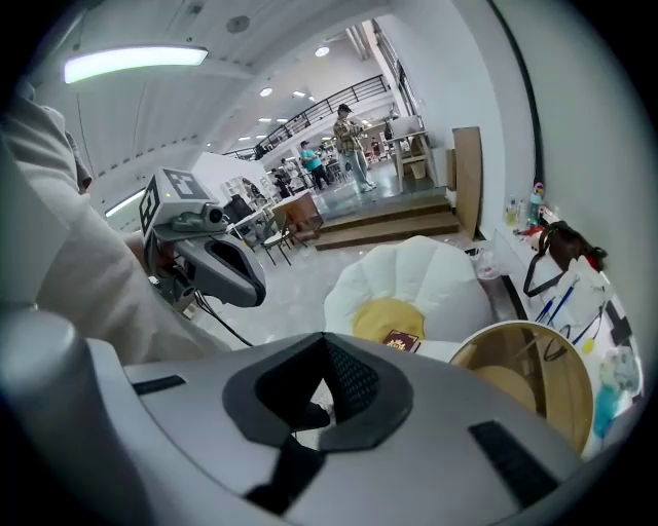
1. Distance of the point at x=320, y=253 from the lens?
2.21 m.
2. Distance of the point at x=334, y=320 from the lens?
0.94 m.
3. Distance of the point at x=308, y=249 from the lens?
2.45 m.
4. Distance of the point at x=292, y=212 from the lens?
2.37 m.
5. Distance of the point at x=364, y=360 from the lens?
0.07 m.
